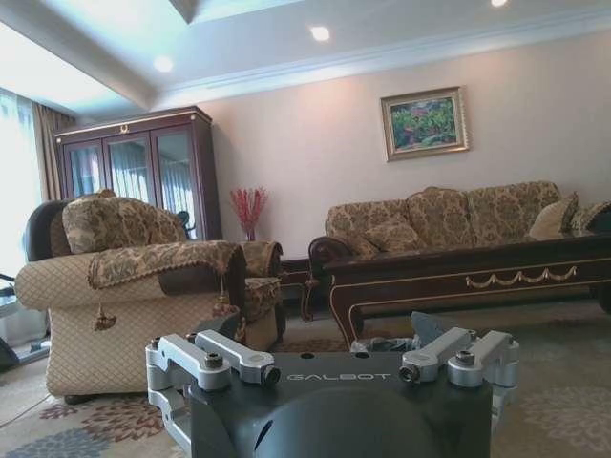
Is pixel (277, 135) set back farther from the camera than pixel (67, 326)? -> Yes.
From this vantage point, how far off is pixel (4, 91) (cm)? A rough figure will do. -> 361
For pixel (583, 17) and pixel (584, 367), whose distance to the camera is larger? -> pixel (583, 17)
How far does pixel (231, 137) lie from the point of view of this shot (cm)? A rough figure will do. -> 410
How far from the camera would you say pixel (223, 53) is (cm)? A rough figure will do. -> 366
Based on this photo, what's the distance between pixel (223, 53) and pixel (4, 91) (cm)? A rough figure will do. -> 216
